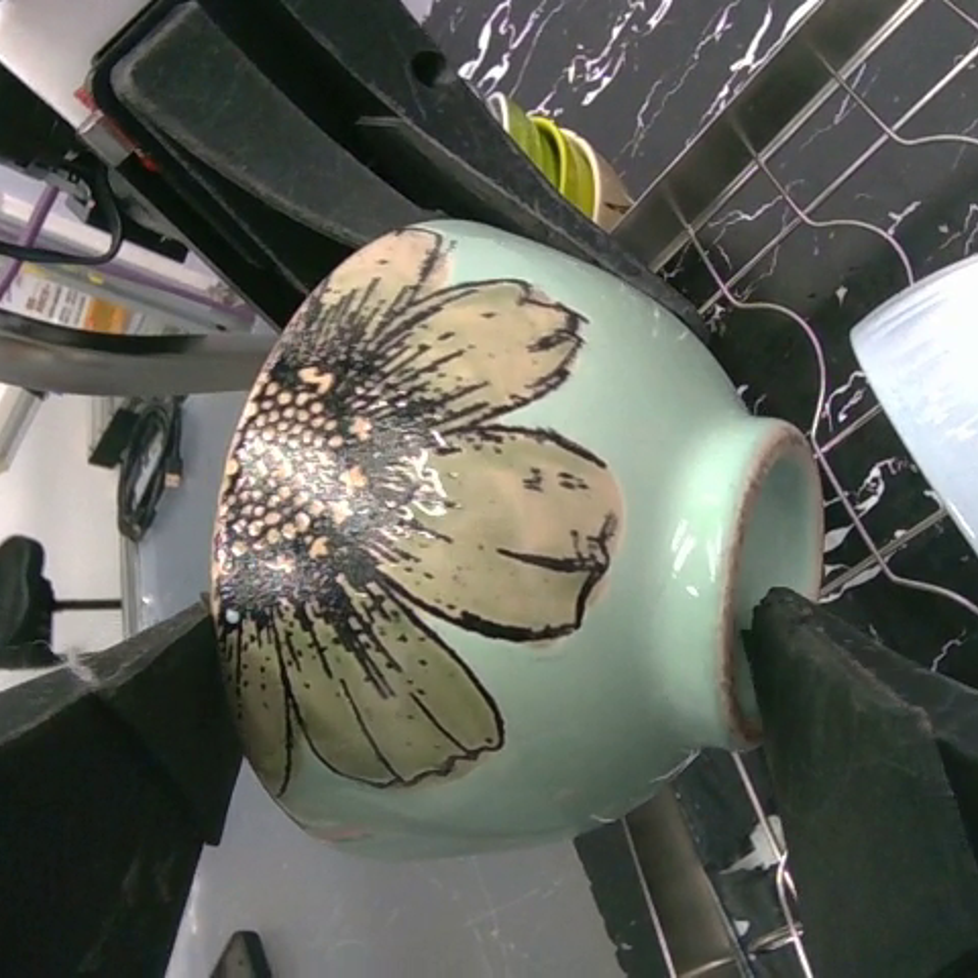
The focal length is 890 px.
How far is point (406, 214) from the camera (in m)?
0.182
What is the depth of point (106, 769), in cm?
9.4
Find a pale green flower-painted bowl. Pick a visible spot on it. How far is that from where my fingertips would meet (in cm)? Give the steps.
Where the fingertips would meet: at (505, 603), depth: about 14.9 cm
Pale green flower-painted bowl: at (516, 518), depth: about 11.8 cm
Ahead = object depth - fingertip depth = 11.8 - 14.9 = -3.1 cm
Right of the fingertips: about 0.3 cm
Down from the fingertips: about -1.5 cm
Total distance = sqrt(ahead^2 + right^2 + down^2) = sqrt((-3.1)^2 + 0.3^2 + (-1.5)^2) = 3.5 cm
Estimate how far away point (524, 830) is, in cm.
13.0
